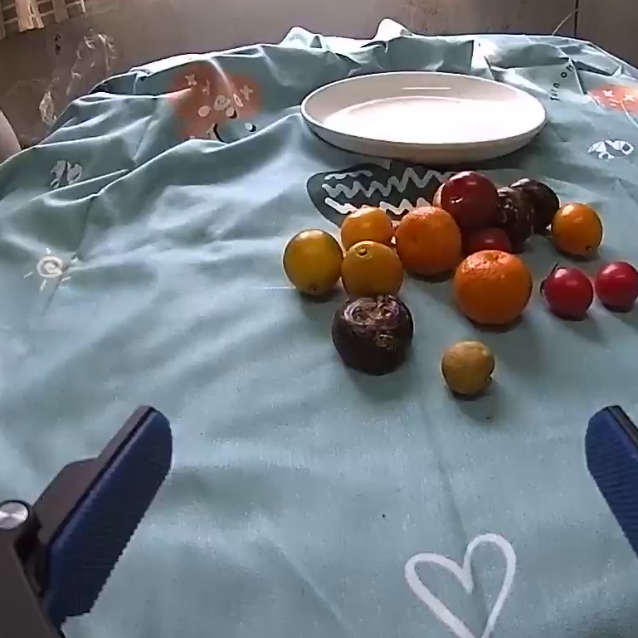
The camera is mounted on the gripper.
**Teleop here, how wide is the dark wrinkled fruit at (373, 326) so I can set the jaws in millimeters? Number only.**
42

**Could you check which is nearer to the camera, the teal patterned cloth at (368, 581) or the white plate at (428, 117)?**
teal patterned cloth

